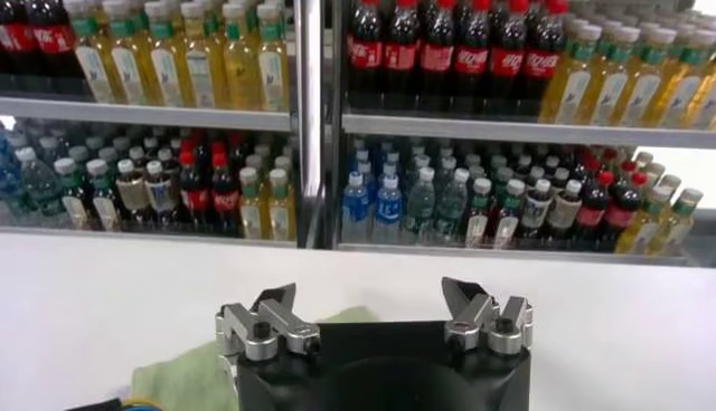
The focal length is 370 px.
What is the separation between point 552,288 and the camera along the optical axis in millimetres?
287

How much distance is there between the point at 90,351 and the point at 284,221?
2.297 feet

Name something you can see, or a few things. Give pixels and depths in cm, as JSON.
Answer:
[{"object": "shirt", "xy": [185, 378], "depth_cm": 20.8}]

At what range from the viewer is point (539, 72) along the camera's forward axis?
2.435ft

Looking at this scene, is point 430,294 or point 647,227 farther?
point 647,227

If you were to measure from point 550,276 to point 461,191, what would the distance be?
0.579 m

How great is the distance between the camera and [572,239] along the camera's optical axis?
91.8 centimetres

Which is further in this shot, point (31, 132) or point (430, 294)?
point (31, 132)

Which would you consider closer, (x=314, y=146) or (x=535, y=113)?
(x=314, y=146)

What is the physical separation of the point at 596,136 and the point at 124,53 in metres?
0.983

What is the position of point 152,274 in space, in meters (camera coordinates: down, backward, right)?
(0.048, -0.275, -0.157)

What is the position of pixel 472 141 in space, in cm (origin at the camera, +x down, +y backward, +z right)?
(-19.2, -103.4, 30.8)

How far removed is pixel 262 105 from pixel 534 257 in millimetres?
728

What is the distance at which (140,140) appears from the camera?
3.247ft

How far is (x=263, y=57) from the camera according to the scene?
72.8 cm

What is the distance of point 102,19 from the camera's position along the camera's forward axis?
2.381 ft

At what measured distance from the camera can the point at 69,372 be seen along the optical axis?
0.210 meters

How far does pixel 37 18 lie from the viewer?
696mm
